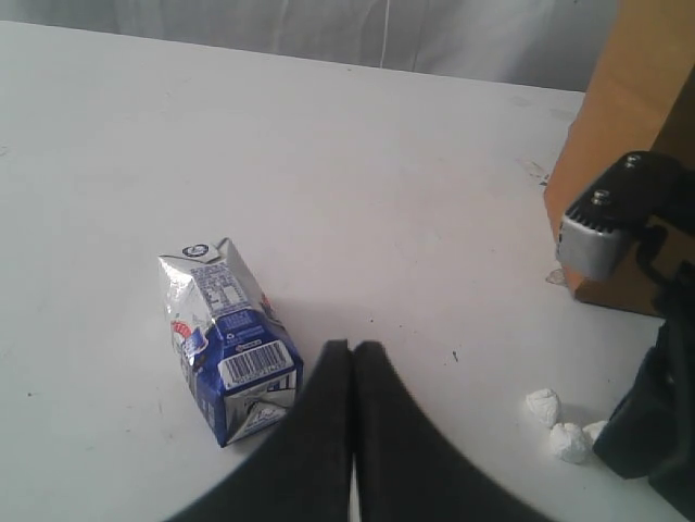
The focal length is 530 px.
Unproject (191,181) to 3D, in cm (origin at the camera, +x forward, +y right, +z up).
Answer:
(44.3, -12.8, 4.6)

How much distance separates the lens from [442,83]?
712mm

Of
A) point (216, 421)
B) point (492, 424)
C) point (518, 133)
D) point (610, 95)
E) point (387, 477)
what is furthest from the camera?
point (518, 133)

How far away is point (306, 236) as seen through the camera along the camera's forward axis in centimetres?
40.4

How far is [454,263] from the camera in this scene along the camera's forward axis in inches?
15.79

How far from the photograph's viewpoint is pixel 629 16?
36.8cm

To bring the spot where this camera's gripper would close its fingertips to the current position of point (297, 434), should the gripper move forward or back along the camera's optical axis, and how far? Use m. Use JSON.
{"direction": "back", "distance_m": 0.041}

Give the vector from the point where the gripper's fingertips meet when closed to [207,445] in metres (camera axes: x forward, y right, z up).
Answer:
(0.140, -0.068, -0.069)

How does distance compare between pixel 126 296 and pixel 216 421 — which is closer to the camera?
pixel 216 421

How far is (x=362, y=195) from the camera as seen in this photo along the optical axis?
46.0 cm

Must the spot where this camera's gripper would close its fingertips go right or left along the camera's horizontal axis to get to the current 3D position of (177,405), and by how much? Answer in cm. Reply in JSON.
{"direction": "left", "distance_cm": 8.8}

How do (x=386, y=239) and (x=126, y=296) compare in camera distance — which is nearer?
(x=126, y=296)

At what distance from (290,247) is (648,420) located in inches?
9.57

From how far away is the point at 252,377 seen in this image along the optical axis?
9.47 inches

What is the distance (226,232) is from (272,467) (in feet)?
1.099

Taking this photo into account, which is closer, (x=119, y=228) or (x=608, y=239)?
(x=608, y=239)

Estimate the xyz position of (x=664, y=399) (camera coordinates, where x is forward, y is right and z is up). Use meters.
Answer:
(0.227, 0.134, -0.069)

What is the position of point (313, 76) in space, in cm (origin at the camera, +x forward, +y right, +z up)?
(66.8, -4.1, 20.0)

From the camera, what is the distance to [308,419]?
8.3cm

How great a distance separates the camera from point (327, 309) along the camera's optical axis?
1.131 feet

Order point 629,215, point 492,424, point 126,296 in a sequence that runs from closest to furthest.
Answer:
point 629,215 < point 492,424 < point 126,296

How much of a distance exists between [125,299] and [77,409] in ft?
0.255

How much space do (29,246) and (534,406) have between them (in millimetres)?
330

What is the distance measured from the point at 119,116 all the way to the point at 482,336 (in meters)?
0.392

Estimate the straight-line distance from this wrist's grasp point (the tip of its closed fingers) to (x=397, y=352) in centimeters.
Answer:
20.9

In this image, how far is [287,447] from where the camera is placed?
0.248 ft

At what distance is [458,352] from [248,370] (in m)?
0.144
